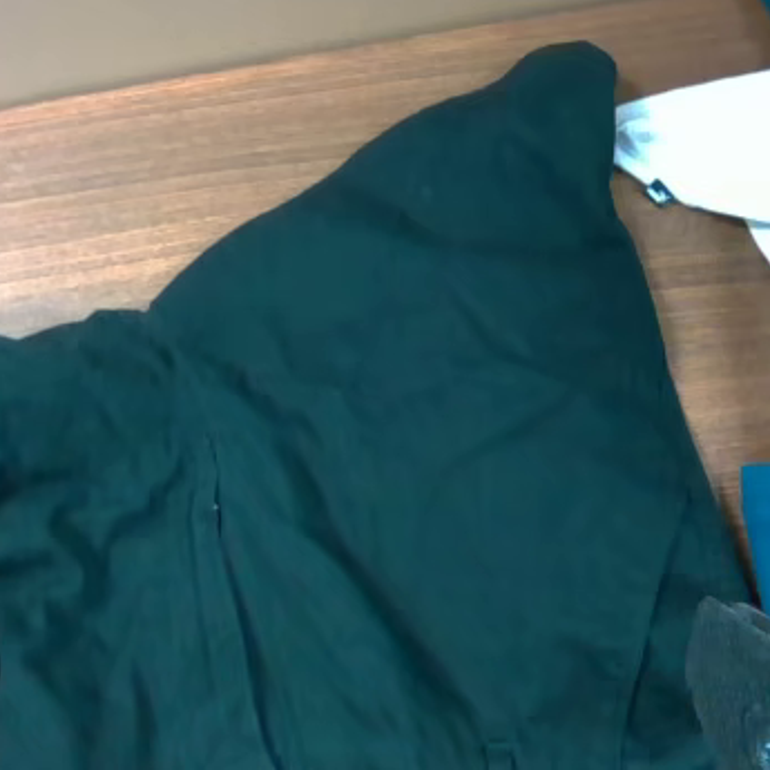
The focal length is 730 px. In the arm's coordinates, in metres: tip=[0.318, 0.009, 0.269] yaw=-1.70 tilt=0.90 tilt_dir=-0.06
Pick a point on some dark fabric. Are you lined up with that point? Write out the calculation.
Dark fabric: at (311, 498)
Going straight down, the gripper lands at: (406, 701)
Offset right in the picture: about -0.048 m
Offset up in the picture: about 0.099 m
Picture right, in the arm's axes = (cos(yaw), sin(yaw)) = (cos(-1.70), sin(-1.70)) = (-0.129, -0.992)
Picture up, in the arm's axes = (-sin(yaw), cos(yaw)) = (0.992, -0.129)
Move = offset right * picture right + offset up * picture up = -0.048 * (-0.129, -0.992) + 0.099 * (0.992, -0.129) = (0.104, 0.035) m
Target = tip + move = (0.318, 0.009) + (0.104, 0.035) = (0.422, 0.044) m
Distance to move = sqrt(0.104^2 + 0.035^2) = 0.110 m
Lined up (within 0.02 m)? 0.110 >= 0.02, so no
